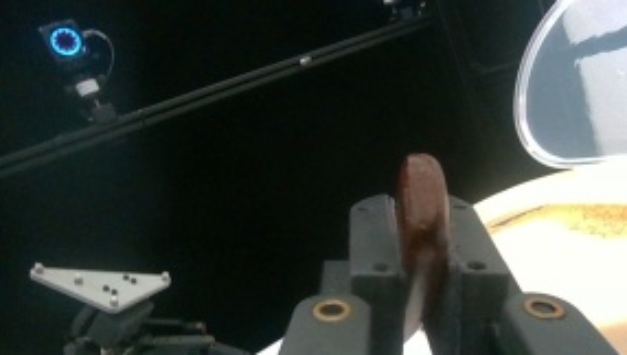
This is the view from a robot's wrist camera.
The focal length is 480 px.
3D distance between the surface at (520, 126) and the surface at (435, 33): 124.4 cm
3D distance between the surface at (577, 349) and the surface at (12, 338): 124.2 cm
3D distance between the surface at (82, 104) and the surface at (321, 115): 57.2 cm
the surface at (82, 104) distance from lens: 110.9 cm
